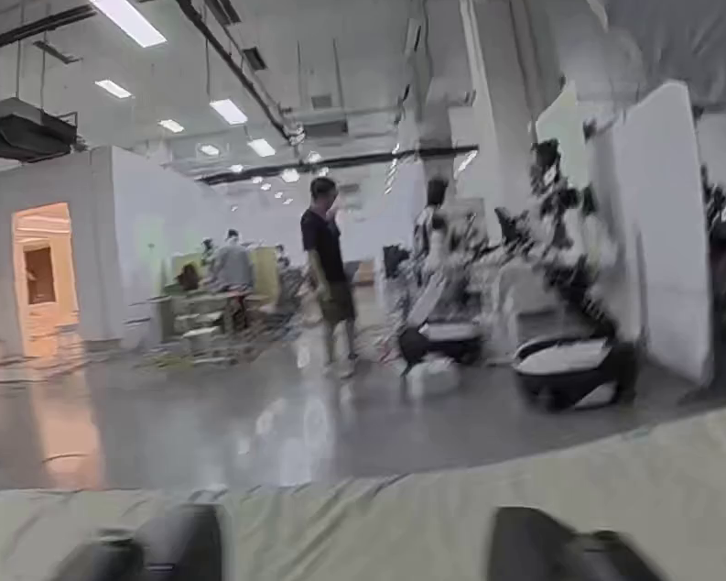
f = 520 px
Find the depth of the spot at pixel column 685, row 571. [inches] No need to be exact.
23 in
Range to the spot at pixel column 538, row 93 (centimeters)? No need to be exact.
583 cm
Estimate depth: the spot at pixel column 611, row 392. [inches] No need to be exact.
105 in
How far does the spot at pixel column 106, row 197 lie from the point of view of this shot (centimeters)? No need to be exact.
665 cm
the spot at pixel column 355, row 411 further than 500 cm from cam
no
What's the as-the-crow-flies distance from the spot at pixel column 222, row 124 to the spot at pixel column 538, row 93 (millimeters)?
4805 mm
